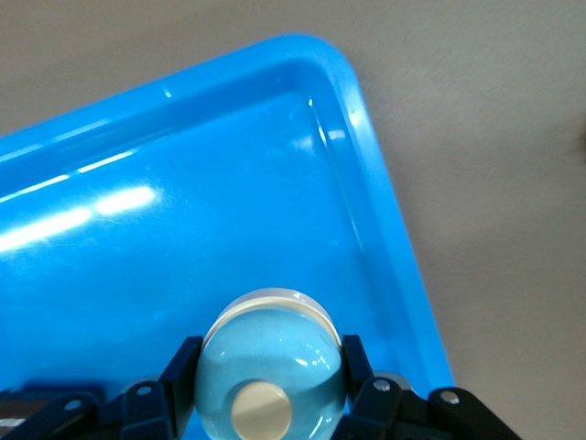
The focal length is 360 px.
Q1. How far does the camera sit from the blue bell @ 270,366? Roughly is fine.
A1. Looks like 12 cm.

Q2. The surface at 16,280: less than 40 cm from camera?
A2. Yes

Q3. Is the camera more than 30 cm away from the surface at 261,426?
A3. No

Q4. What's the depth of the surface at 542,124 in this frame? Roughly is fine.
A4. About 23 cm.

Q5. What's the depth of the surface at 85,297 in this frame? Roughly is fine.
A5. Estimated at 23 cm.

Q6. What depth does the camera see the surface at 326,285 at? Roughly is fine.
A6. I'd say 23 cm.

